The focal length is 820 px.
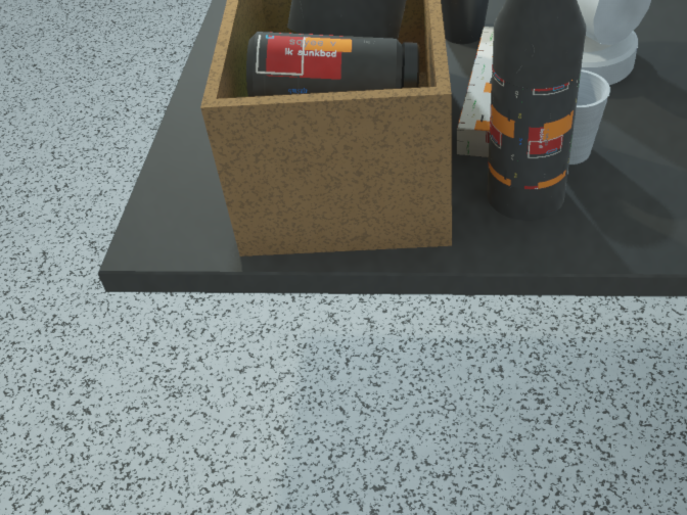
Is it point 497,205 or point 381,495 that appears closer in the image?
point 497,205

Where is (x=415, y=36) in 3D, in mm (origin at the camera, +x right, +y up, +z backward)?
(82, 252, -936)

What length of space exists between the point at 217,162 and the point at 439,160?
18.8 centimetres

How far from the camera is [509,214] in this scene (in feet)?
2.574

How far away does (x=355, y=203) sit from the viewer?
734 millimetres

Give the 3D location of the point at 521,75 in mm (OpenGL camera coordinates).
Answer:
(147, 150, -672)

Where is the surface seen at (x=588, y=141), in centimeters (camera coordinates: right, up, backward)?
(24.5, 11.6, -81.3)

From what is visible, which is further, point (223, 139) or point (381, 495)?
point (381, 495)

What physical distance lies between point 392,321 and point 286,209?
967 millimetres

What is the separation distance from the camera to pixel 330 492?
4.685 ft

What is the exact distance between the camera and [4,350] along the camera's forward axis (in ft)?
5.668

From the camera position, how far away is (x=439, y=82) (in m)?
0.661

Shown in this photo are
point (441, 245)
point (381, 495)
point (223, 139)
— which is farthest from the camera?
point (381, 495)

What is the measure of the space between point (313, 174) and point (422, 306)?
102.4cm

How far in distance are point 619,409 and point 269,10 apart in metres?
0.982

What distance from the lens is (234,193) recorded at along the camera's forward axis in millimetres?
729

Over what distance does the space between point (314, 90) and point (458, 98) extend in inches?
11.12

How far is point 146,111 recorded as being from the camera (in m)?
2.285

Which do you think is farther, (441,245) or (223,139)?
(441,245)

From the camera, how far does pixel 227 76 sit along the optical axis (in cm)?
71.9

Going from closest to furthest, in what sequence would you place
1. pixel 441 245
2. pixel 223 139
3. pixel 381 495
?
pixel 223 139 < pixel 441 245 < pixel 381 495

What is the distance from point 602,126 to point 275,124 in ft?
1.278

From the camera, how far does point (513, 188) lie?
760 millimetres
